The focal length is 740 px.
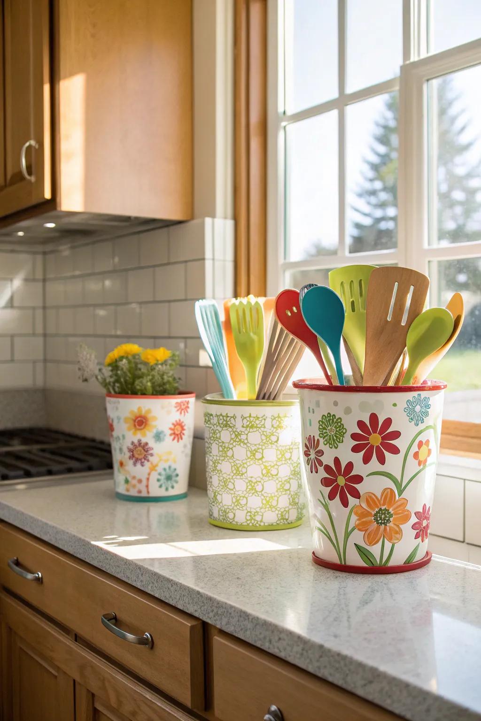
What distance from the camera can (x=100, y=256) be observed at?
90.7 inches

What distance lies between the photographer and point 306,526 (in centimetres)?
138

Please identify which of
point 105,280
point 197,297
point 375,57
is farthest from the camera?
point 105,280

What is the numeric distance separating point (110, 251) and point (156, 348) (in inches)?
15.6

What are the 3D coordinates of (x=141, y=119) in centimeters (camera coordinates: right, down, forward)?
(-25, -60, 184)

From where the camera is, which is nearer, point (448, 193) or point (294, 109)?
point (448, 193)

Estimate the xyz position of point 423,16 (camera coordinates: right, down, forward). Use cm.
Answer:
(36, -68, 147)

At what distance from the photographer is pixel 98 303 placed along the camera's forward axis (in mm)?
2328

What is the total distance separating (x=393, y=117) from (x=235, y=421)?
731 millimetres

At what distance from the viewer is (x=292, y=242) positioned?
6.03ft

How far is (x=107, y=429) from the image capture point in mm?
2275

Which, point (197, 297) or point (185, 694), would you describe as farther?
point (197, 297)

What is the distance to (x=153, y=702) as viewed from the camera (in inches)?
44.1

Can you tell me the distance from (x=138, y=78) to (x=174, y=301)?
560 mm

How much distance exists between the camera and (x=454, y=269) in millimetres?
1403

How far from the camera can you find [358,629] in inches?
34.4

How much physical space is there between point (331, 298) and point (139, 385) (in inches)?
25.7

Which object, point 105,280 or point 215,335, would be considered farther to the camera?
point 105,280

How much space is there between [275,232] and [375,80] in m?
0.43

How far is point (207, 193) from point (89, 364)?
1.73ft

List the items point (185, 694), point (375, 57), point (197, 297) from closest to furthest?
point (185, 694) < point (375, 57) < point (197, 297)

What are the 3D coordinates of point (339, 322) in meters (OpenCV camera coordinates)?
(0.15, -0.06, 1.10)

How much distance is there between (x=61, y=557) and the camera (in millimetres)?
1357
